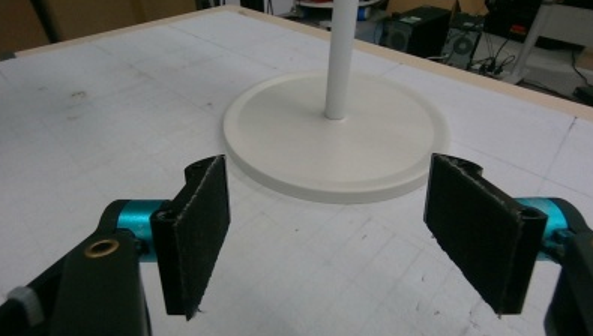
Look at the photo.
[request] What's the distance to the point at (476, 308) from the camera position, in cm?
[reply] 17.9
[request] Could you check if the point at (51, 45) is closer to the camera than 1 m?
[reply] yes
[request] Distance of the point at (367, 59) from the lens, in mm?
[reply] 453
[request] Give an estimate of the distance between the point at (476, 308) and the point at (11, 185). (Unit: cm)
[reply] 33.6
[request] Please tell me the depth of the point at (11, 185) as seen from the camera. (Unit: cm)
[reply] 25.2
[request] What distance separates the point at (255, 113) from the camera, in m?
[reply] 0.315
